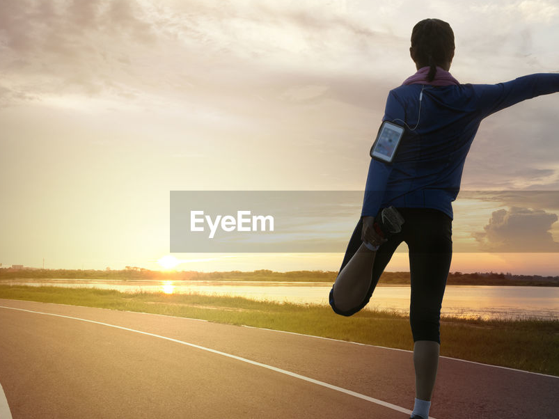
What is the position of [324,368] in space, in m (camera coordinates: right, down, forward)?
(0.67, 2.34, 7.96)

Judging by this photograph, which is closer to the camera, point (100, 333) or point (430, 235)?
point (430, 235)

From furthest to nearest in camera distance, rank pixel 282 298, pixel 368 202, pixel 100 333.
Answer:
1. pixel 282 298
2. pixel 100 333
3. pixel 368 202

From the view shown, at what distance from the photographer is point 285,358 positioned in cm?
887

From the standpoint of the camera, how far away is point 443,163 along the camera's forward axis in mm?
3726

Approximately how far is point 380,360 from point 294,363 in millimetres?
1490

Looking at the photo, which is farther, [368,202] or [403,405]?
[403,405]

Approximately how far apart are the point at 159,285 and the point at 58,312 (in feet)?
188

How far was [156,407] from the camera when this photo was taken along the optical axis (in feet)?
19.1

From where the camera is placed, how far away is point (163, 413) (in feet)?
18.2

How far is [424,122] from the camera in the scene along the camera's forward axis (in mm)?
3624

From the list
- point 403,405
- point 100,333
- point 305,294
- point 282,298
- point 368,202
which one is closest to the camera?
point 368,202

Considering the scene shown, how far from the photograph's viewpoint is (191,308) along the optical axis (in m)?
24.4

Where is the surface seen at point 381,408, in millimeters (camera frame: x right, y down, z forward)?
(1040, 2028, 5490)

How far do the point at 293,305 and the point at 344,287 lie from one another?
1170 inches

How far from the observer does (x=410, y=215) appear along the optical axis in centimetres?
371

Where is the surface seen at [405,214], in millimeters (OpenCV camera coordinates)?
(868, 32, 3719)

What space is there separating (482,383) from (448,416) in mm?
2042

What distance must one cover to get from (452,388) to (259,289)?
6995 cm

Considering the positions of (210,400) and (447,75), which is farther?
(210,400)

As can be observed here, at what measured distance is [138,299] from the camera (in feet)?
116

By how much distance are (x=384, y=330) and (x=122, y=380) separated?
36.0ft

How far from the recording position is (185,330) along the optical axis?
13.4 meters
